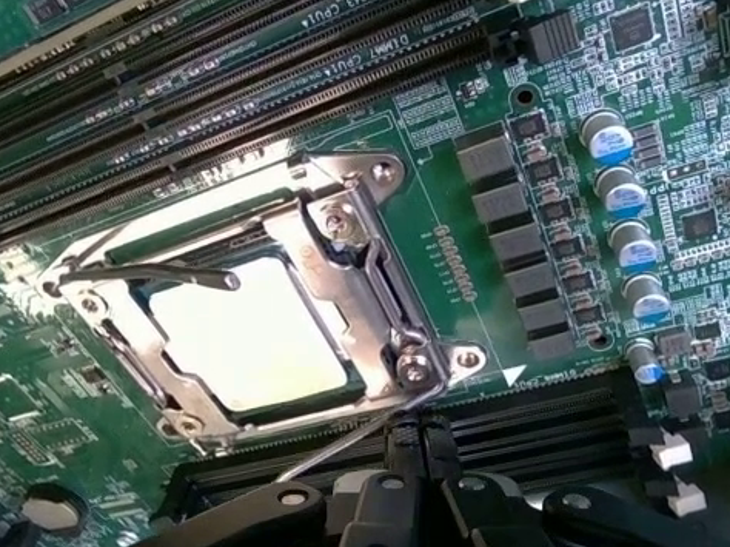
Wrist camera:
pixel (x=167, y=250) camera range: 145 millimetres
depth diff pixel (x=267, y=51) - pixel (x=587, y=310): -28 millimetres
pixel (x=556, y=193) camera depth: 129 millimetres
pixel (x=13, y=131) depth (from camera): 132 millimetres
